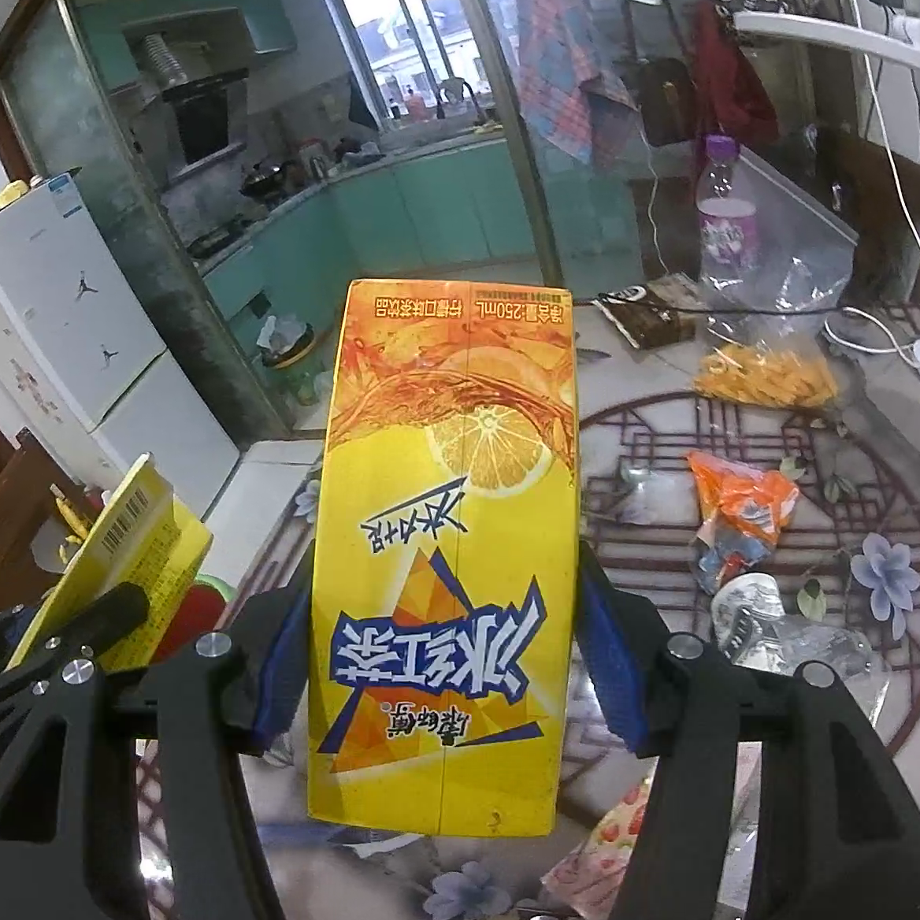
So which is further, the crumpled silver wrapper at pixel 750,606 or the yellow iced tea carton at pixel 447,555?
The crumpled silver wrapper, it's more distant.
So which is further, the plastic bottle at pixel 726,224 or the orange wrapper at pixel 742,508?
The plastic bottle, it's more distant.
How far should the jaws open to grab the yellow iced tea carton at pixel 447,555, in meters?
Just about 0.055 m.
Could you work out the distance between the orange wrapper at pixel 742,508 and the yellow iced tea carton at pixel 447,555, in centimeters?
I'd say 28.8 cm.
